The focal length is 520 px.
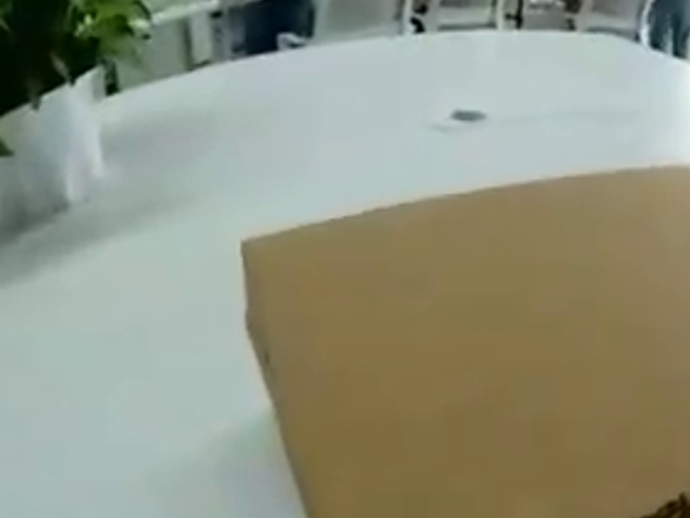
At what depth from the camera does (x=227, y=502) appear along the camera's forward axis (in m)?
0.209

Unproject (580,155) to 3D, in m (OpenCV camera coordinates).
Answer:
(0.223, -0.108, 0.465)

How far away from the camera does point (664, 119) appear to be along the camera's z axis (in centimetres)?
56.5

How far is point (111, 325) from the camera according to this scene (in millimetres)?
328

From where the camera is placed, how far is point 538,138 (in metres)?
0.507

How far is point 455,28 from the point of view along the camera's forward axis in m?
2.467

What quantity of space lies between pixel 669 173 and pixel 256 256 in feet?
0.634

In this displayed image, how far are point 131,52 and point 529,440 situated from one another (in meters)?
0.574

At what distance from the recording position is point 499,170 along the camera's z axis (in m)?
0.444

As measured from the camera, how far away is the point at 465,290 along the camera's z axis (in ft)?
0.509

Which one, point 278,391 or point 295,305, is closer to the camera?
point 278,391

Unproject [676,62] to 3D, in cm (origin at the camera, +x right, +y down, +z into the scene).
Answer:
(66.5, -45.8, 89.3)

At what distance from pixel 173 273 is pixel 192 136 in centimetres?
31.2

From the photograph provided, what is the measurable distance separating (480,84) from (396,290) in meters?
0.610

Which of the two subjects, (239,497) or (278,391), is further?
(239,497)

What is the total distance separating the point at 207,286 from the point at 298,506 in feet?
0.599

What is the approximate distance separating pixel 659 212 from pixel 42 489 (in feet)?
1.072

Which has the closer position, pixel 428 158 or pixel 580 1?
pixel 428 158

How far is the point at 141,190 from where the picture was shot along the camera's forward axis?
507mm

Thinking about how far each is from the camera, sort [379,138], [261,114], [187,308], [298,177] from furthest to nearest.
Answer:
[261,114] → [379,138] → [298,177] → [187,308]

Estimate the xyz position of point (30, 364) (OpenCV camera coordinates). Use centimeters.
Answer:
(-22.3, 5.9, 30.9)

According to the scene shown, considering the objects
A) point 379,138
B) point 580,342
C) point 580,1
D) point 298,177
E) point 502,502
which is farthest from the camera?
point 580,1

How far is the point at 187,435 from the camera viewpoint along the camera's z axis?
243mm
